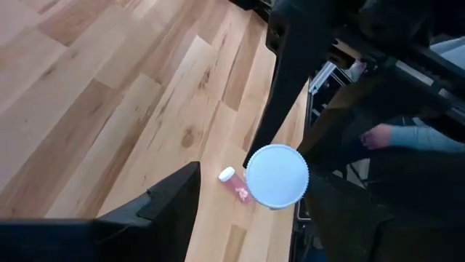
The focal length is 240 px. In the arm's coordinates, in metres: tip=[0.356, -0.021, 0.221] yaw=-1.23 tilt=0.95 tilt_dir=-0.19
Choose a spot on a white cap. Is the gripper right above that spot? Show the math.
White cap: at (277, 171)
Where the gripper would land: (255, 174)
Gap right in the picture ≈ -0.002 m
Gap up in the picture ≈ -0.002 m
Picture right, in the arm's axes = (cos(yaw), sin(yaw)) = (cos(-1.23), sin(-1.23)) = (0.334, -0.942)
Picture up, in the arm's axes = (-sin(yaw), cos(yaw)) = (0.942, 0.334)
Move = gap right × picture right + gap up × picture up = -0.002 × (0.334, -0.942) + (-0.002) × (0.942, 0.334) = (-0.003, 0.001) m
Goal = tip + move = (0.356, -0.021) + (-0.003, 0.001) = (0.353, -0.020) m
Distance to move = √((-0.003)² + 0.001²) = 0.003 m
Lined up (within 0.02 m)? 0.003 < 0.02, so yes
